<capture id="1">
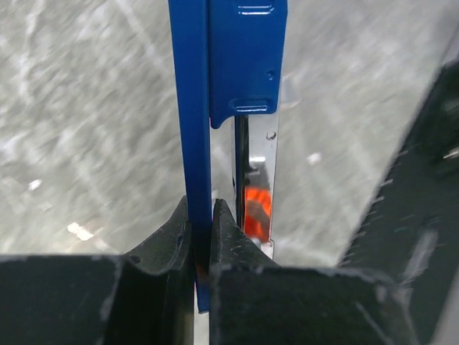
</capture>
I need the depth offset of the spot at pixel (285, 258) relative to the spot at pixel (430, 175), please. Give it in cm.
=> My estimate is -4.8 cm.
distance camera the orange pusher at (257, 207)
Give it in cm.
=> Approximately 12.6 cm.
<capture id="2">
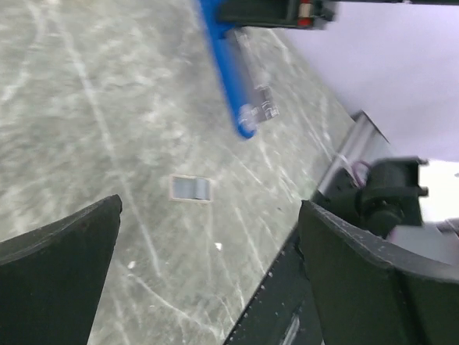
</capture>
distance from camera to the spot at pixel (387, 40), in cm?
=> It's about 56.5 cm away.
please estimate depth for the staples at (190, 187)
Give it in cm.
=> 37.1 cm, roughly.
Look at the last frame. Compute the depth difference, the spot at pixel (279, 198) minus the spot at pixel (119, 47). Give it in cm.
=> Looks like 6.3 cm.
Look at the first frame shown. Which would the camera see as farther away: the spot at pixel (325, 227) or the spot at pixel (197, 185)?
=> The spot at pixel (325, 227) is more distant.
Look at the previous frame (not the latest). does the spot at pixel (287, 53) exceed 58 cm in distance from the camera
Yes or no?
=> no
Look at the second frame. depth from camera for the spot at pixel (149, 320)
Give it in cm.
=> 30.1 cm, roughly.
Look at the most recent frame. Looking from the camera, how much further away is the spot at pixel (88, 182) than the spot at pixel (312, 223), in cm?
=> Around 18.5 cm, I think.
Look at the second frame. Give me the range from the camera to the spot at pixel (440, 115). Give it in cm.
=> Its depth is about 59.8 cm.
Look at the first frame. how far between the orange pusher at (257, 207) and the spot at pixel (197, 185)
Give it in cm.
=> The distance is about 3.8 cm.
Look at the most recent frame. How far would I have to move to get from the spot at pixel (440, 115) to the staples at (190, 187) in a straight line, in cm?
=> 52.7 cm
